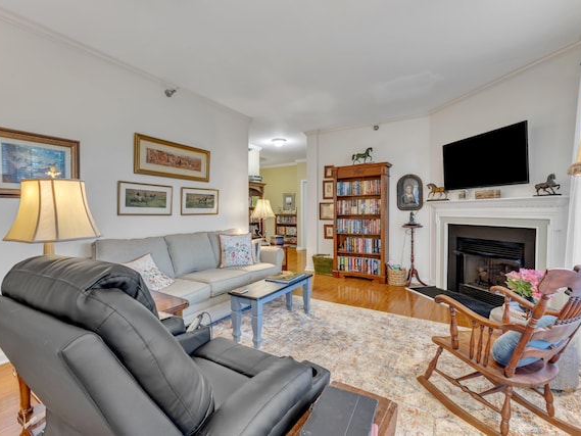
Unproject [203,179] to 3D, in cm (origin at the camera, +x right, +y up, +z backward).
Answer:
(-120, 54, -390)

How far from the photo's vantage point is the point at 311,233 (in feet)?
18.3

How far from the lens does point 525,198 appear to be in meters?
2.96

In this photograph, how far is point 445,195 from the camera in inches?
164

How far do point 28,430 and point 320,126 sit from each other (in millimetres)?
4963

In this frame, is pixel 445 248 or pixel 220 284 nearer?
pixel 220 284

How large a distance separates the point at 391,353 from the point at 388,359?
0.36 ft

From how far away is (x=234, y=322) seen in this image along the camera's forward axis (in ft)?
8.11

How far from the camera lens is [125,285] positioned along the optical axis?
75 cm

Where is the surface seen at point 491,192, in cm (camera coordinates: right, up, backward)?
(240, 30, -349)

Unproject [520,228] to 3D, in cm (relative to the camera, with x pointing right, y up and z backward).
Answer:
(247, -11, -317)

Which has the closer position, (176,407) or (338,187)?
(176,407)

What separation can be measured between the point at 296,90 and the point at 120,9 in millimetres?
2002

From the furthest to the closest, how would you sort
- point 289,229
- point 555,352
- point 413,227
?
point 289,229 → point 413,227 → point 555,352

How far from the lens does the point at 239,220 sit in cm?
454

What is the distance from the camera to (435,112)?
4.33m

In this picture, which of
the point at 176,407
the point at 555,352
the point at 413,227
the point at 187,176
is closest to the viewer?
the point at 176,407

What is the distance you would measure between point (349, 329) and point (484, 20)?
2.89 m

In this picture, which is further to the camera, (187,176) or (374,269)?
(374,269)

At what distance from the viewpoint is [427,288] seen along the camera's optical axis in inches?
169

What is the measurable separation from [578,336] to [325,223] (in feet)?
12.1

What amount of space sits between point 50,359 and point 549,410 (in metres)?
2.33

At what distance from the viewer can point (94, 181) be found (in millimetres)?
2726
